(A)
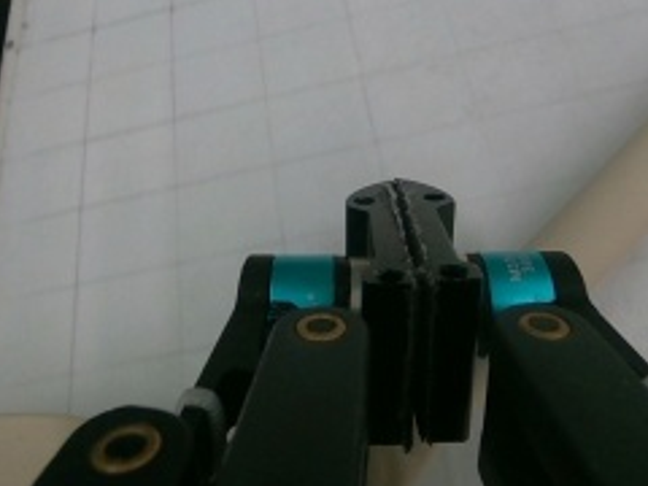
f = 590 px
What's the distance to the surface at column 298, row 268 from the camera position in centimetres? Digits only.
8.2
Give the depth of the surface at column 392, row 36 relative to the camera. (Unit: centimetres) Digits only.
14.4
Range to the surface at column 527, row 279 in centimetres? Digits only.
7.5
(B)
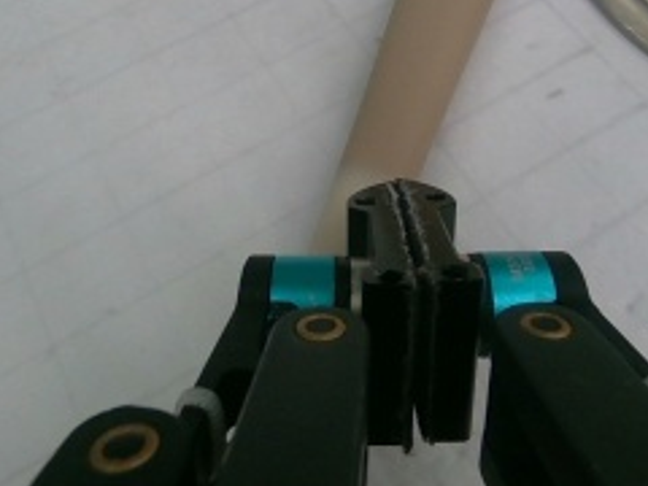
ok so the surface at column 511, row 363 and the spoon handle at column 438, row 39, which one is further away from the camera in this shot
spoon handle at column 438, row 39
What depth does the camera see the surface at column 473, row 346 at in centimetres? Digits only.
7.5
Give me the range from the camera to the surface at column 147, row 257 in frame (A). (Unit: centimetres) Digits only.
13.3
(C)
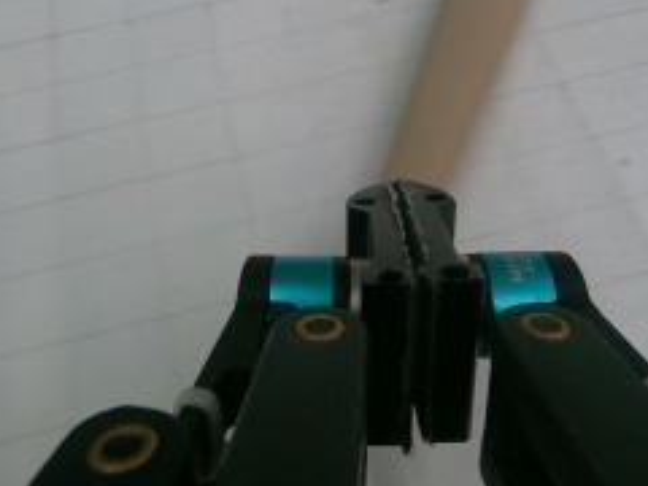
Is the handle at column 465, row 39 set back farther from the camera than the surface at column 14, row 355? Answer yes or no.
Yes
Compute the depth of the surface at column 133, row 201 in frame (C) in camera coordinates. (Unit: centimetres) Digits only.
15.6
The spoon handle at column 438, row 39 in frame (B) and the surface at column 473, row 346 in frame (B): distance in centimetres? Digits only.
7.3
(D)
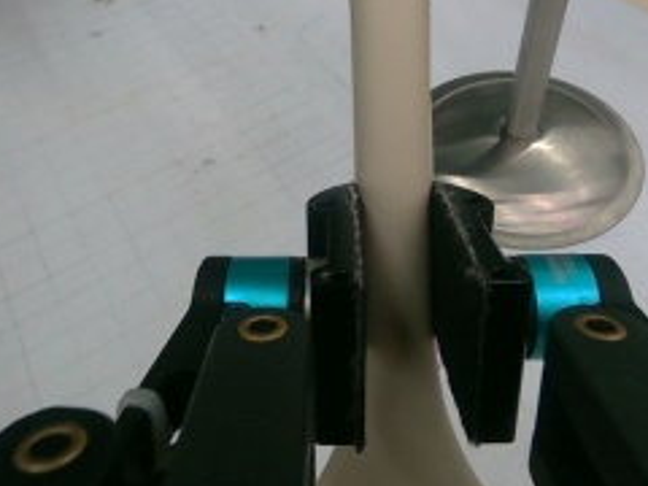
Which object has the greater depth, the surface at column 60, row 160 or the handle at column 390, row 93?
surface at column 60, row 160
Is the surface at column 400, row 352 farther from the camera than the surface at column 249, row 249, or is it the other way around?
surface at column 249, row 249
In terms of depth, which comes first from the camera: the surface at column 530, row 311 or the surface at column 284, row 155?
surface at column 530, row 311
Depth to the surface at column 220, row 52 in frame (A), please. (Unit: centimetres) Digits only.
15.3
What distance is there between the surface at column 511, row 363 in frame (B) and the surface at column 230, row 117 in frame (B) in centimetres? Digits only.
9.8
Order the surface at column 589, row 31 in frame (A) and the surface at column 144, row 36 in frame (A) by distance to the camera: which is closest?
surface at column 589, row 31 in frame (A)
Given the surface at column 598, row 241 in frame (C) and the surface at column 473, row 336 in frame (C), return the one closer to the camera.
surface at column 473, row 336 in frame (C)
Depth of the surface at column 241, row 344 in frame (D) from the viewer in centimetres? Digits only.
6.6
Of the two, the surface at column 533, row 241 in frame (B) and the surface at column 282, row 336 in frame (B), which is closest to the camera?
surface at column 282, row 336 in frame (B)
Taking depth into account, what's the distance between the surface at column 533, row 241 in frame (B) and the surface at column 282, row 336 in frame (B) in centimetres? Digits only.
7.7
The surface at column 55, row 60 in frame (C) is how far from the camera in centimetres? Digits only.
17.6
